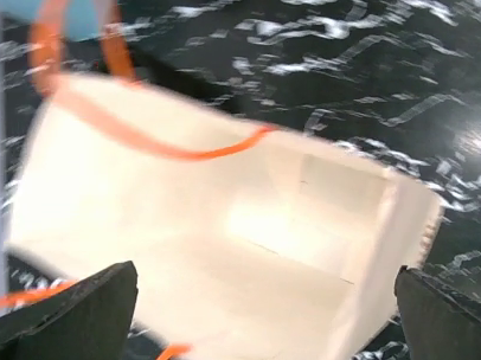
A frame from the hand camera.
**Question:** Is the separation between the cream paper bag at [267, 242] and the tool tip below 200 mm? Answer yes or no.
**Answer:** no

